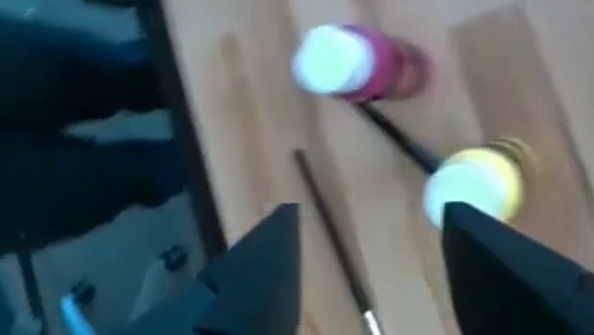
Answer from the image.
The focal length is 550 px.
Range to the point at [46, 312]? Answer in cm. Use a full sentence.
The camera sees the point at [46, 312] at a depth of 176.9cm.

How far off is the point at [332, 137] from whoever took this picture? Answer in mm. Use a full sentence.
The point at [332, 137] is at a depth of 331mm.

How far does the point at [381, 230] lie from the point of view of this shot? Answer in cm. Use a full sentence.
The distance from the camera to the point at [381, 230] is 32.2cm.

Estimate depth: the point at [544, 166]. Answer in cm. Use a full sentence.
The camera is separated from the point at [544, 166] by 27.2cm.

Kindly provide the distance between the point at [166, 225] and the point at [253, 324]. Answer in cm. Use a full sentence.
The point at [253, 324] lies at a distance from the point at [166, 225] of about 153.7cm.

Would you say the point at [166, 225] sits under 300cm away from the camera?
yes

